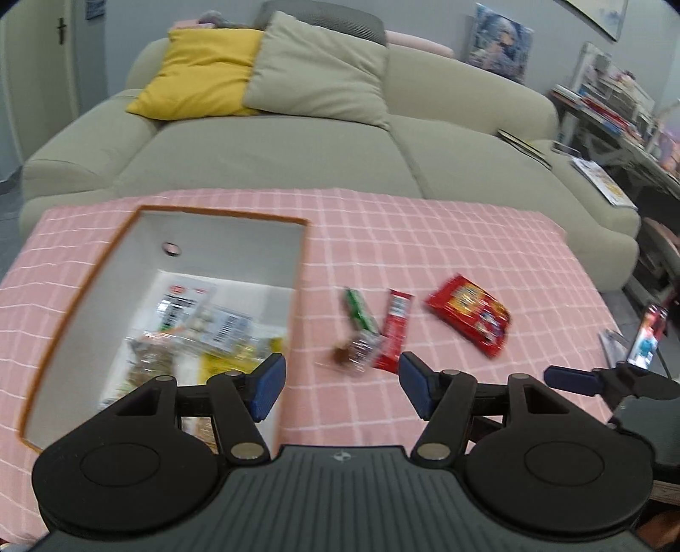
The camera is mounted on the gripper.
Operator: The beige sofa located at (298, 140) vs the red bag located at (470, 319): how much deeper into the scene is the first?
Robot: Approximately 32.6 cm.
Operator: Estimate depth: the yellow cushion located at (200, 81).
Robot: Approximately 73.2 cm.
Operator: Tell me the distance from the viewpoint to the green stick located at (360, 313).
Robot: Approximately 38.1 cm.
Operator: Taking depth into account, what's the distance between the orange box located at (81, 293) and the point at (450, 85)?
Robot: Approximately 134.0 cm.
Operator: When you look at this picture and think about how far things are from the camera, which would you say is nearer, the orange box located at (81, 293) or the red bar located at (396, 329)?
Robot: The orange box.
